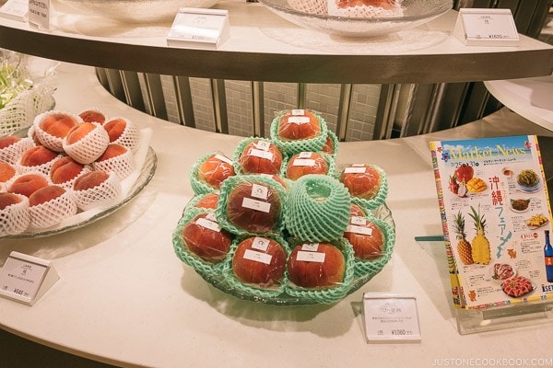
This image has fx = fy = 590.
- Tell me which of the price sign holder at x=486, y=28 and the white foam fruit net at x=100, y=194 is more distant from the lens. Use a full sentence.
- Of the price sign holder at x=486, y=28 and the white foam fruit net at x=100, y=194, the more distant from the viewpoint is the white foam fruit net.
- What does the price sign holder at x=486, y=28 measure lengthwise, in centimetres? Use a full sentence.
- At its longest, the price sign holder at x=486, y=28 measures roughly 9.0 centimetres.
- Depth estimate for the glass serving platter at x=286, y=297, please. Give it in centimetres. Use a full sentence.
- The z-distance from the camera to the glass serving platter at x=286, y=297 is 89.2 centimetres.
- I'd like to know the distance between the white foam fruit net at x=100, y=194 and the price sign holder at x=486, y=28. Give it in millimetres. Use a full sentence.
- The actual distance between the white foam fruit net at x=100, y=194 and the price sign holder at x=486, y=28 is close to 679 millimetres.
